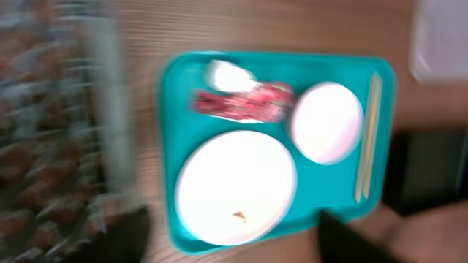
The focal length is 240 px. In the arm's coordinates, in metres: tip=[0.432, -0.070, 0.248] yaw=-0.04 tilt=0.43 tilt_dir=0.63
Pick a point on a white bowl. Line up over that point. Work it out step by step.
White bowl: at (238, 175)
Where the gripper would land: (171, 123)
Gap right in the picture ~ 0.094 m
Gap up in the picture ~ -0.084 m
Picture right, in the arm's axes = (cos(yaw), sin(yaw)) = (cos(-0.04), sin(-0.04)) = (0.999, -0.040)
Picture up, in the arm's axes = (-sin(yaw), cos(yaw)) = (0.040, 0.999)
Move = gap right * picture right + gap up * picture up = 0.094 * (0.999, -0.040) + (-0.084) * (0.040, 0.999) = (0.091, -0.088) m
New position = tip + move = (0.432, -0.070) + (0.091, -0.088) = (0.523, -0.158) m
Length of the move = sqrt(0.091**2 + (-0.088)**2) = 0.127 m
Lined up already (within 0.02 m)? 0.127 >= 0.02, so no
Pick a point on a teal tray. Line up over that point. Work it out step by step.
Teal tray: at (300, 69)
Where the gripper would land: (171, 123)
Gap right in the picture ~ 0.201 m
Gap up in the picture ~ 0.077 m
Picture right, in the arm's axes = (cos(yaw), sin(yaw)) = (cos(-0.04), sin(-0.04)) = (0.999, -0.040)
Picture up, in the arm's axes = (-sin(yaw), cos(yaw)) = (0.040, 0.999)
Move = gap right * picture right + gap up * picture up = 0.201 * (0.999, -0.040) + 0.077 * (0.040, 0.999) = (0.204, 0.069) m
New position = tip + move = (0.432, -0.070) + (0.204, 0.069) = (0.636, -0.001) m
Length of the move = sqrt(0.204**2 + 0.069**2) = 0.215 m
Lined up already (within 0.02 m)? 0.215 >= 0.02, so no
